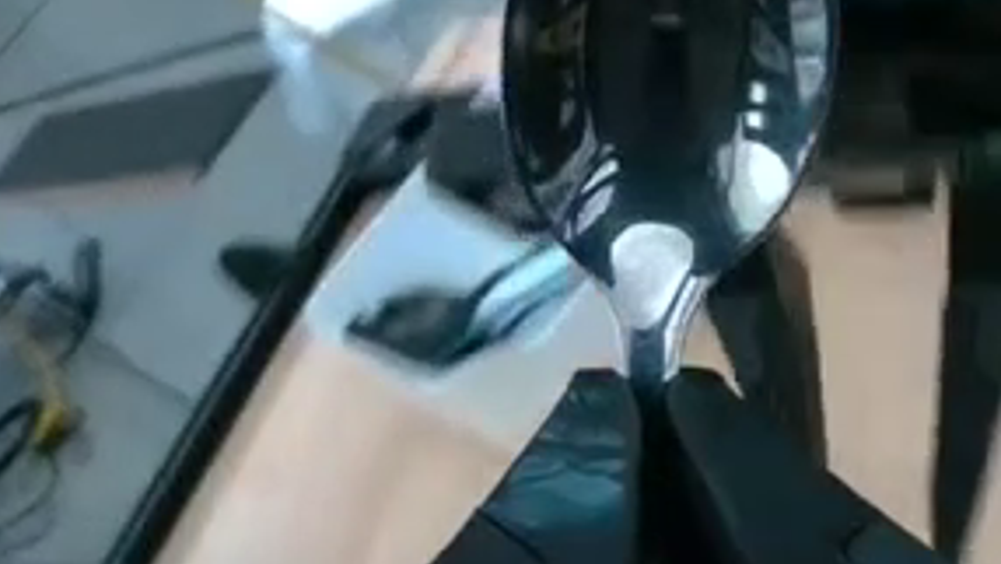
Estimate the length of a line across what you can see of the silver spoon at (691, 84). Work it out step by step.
True size ≈ 3.3 cm
Opposite edges: (505, 84), (834, 84)
Size in the image = 834 − 505 = 329 px
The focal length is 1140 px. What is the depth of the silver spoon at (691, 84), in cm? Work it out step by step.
Distance from the camera = focal length × true size ÷ size in the image = 1140 × 3.3 ÷ 329 = 11.4 cm
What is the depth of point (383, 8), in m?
1.65
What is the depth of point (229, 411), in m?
0.69
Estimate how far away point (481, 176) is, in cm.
23.7
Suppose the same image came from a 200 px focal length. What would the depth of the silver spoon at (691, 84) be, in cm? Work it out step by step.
Distance from the camera = focal length × true size ÷ size in the image = 200 × 3.3 ÷ 329 = 2.0 cm
